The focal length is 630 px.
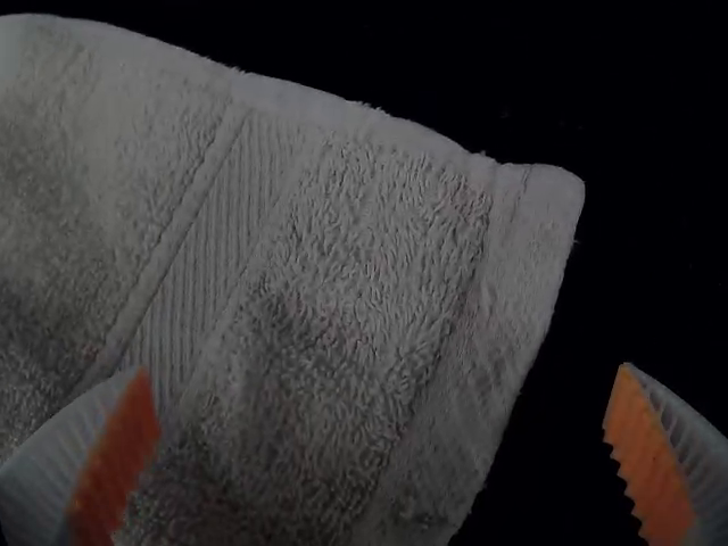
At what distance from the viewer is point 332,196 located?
0.137m

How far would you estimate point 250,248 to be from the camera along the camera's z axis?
0.140 m

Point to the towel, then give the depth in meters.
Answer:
[342, 261], 0.134 meters

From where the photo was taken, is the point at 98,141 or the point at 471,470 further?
the point at 98,141

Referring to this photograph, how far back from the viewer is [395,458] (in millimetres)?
124

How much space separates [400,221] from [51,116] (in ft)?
0.367

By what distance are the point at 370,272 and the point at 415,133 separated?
0.105ft

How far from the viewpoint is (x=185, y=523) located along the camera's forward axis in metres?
0.125

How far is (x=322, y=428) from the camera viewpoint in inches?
5.01

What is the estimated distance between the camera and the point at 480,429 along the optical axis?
12.0 centimetres

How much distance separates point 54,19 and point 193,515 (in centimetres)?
16.5

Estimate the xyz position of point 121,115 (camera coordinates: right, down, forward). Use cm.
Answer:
(-6.9, -4.7, 15.5)

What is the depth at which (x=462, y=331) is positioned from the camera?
0.126 meters

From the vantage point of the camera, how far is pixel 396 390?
0.125m

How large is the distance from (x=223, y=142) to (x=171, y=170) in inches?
0.60

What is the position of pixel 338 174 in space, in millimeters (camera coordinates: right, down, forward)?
(-8, -24, 138)
